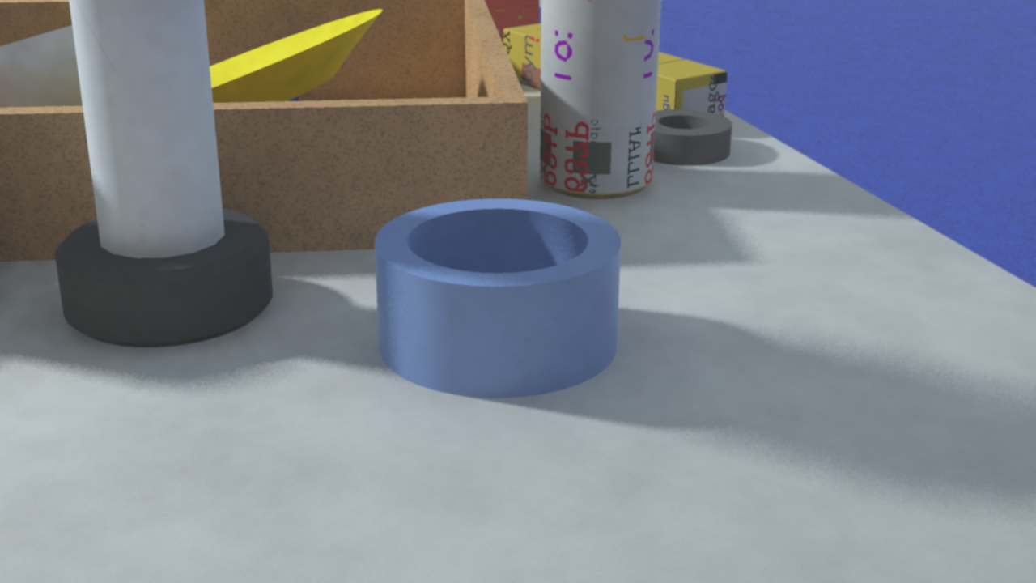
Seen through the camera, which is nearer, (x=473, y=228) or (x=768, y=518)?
(x=768, y=518)

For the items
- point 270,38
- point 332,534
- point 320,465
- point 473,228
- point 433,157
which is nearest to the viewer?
point 332,534

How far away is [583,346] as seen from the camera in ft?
1.727

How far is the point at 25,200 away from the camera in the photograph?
2.103ft

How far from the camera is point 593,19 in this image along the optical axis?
27.55 inches

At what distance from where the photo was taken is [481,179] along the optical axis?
661 mm

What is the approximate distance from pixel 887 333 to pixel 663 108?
1.050 feet

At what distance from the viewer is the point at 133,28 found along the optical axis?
0.524 meters

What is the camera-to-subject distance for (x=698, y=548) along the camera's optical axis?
425mm

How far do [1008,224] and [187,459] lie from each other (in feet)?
9.617

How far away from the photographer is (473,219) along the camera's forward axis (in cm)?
58.4

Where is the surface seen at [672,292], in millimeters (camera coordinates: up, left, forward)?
(-1, -73, 619)

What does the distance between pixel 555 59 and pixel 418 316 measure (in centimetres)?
25.1

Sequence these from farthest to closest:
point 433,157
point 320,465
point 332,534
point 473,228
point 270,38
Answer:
1. point 270,38
2. point 433,157
3. point 473,228
4. point 320,465
5. point 332,534

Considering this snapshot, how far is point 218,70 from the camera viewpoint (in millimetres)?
840

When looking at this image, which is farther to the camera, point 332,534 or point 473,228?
point 473,228

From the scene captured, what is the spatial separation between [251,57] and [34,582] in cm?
49.8

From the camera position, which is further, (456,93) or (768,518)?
(456,93)

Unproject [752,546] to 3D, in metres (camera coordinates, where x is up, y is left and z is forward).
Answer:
(-0.083, -0.076, 0.426)

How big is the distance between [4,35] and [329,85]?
22.0 cm

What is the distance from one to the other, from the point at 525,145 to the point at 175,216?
0.184 meters

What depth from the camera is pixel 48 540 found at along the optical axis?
428 mm

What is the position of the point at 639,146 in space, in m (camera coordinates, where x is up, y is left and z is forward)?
(0.081, -0.068, 0.736)
